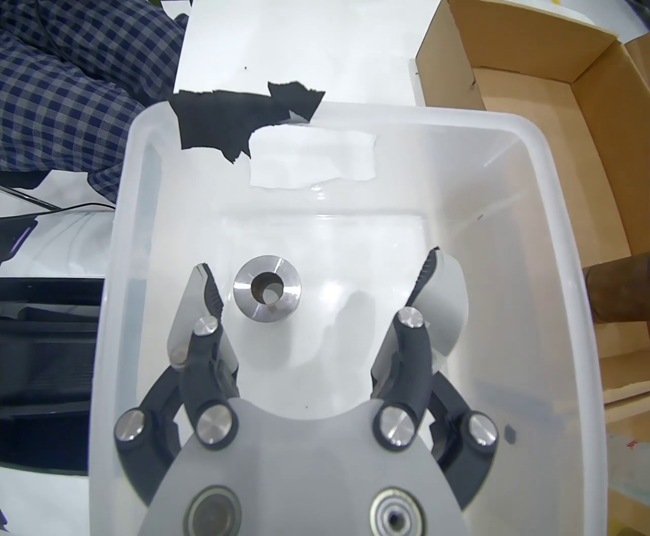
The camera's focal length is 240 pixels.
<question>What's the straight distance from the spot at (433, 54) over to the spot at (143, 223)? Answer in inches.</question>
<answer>around 10.7 inches</answer>
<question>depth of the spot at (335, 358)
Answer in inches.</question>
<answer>around 7.0 inches</answer>
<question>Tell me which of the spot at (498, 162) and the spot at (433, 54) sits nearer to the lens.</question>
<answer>the spot at (498, 162)</answer>
